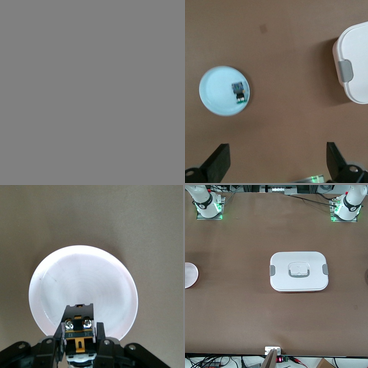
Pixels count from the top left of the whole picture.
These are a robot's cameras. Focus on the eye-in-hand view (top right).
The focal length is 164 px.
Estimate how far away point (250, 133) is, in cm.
65.3
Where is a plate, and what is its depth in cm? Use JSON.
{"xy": [211, 94], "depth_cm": 61.8}
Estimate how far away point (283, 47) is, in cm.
60.5
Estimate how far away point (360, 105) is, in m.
0.657
